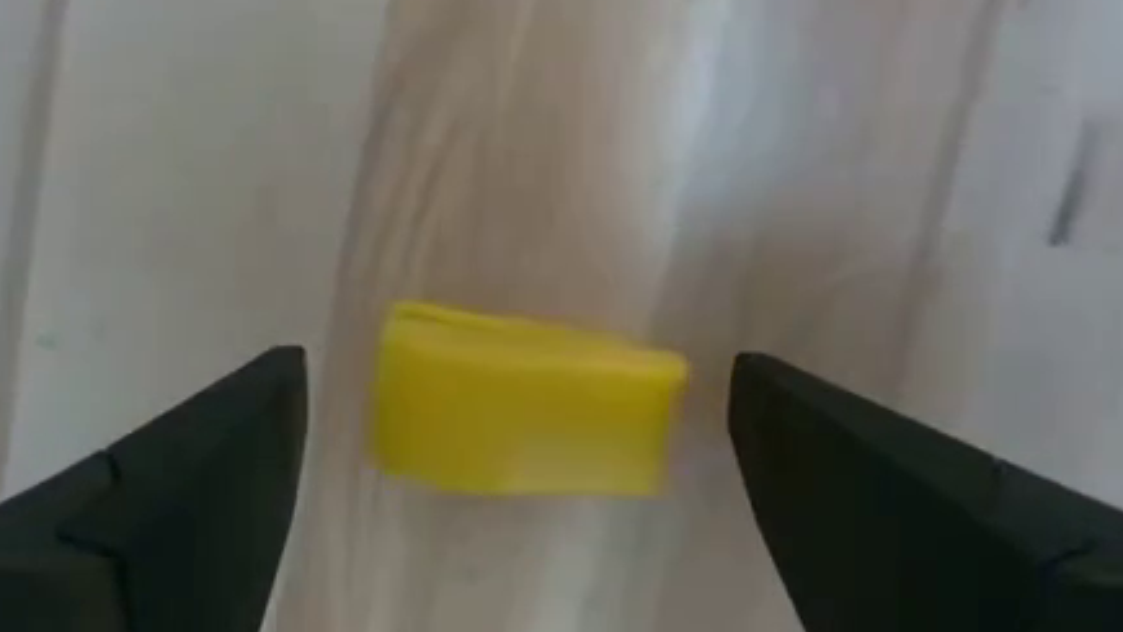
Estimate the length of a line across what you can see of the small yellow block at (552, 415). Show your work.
Physical size ~ 3.5 cm
Edge pixels: (376, 386), (666, 434)
Size in the image = sqrt((666 - 376)**2 + (434 - 386)**2) = 294 px
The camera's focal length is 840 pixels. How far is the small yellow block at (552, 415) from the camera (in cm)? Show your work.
Distance = focal length * physical size / size in the image = 840 * 3.5 / 294 = 10.0 cm
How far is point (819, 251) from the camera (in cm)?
11.2
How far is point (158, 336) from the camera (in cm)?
11.9
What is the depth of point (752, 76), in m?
0.110
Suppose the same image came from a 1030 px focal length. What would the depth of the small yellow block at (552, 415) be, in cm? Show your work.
Distance = focal length * physical size / size in the image = 1030 * 3.5 / 294 = 12.3 cm
